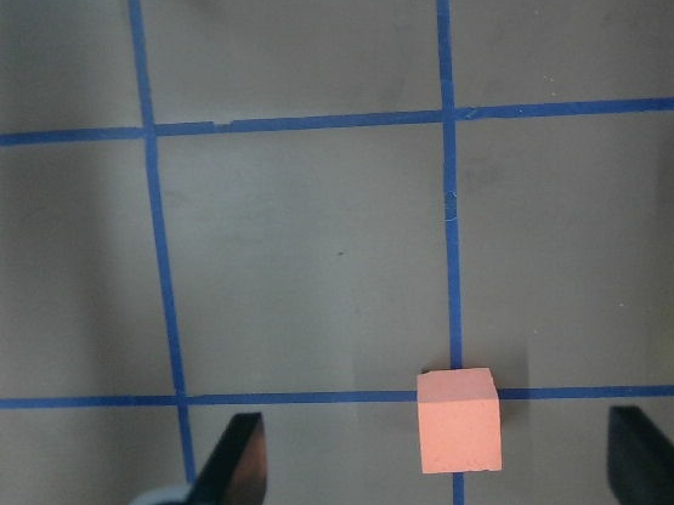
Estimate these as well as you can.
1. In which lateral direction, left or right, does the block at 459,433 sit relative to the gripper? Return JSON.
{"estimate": "right"}
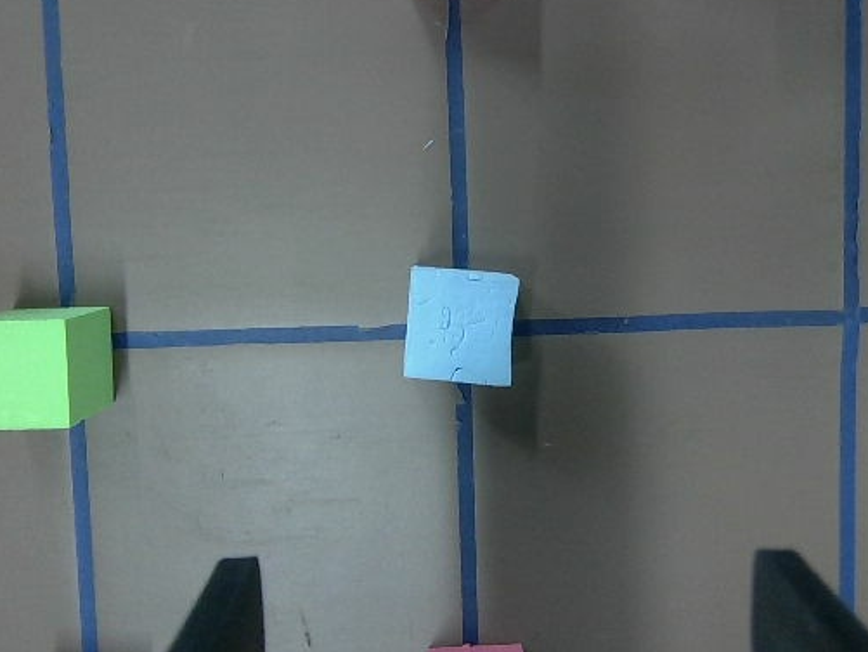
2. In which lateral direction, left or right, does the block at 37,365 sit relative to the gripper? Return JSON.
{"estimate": "left"}
